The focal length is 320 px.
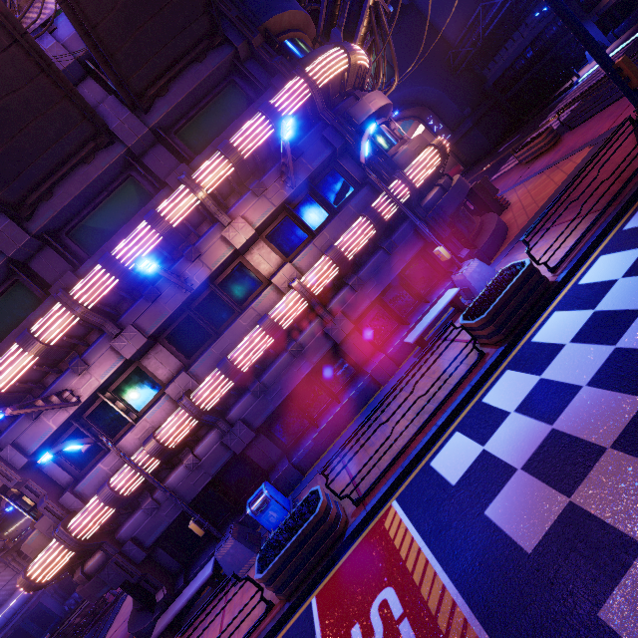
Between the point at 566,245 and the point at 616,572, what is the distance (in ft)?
26.2

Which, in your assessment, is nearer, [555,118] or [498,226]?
[498,226]

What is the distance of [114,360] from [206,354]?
2.88 metres

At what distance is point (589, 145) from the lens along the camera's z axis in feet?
42.7

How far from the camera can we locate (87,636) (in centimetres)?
1852

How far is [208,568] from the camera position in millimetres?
9617

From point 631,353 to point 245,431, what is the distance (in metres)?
9.86

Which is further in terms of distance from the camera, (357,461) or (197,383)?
(197,383)

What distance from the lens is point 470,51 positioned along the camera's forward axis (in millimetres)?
32875

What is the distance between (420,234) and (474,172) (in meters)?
29.5

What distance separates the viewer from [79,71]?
10.4m

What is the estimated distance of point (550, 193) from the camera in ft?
40.9

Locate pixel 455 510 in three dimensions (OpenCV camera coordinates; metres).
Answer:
(2.40, 3.38, 5.62)

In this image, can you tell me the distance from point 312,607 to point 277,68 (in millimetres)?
15156

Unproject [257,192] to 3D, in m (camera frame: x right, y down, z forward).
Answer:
(-2.09, -4.29, 10.86)

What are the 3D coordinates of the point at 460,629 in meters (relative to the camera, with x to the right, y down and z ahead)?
(1.87, 4.12, 4.23)

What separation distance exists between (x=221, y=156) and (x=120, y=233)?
4.15m

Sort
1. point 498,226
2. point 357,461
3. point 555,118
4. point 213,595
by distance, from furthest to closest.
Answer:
point 555,118
point 498,226
point 357,461
point 213,595

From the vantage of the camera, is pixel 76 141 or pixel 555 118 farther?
pixel 555 118

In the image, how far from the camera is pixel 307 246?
1119cm

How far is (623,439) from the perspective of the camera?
173 inches

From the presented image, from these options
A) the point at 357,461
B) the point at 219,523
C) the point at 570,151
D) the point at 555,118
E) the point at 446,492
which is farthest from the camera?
the point at 555,118

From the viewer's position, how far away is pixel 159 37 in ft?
31.0
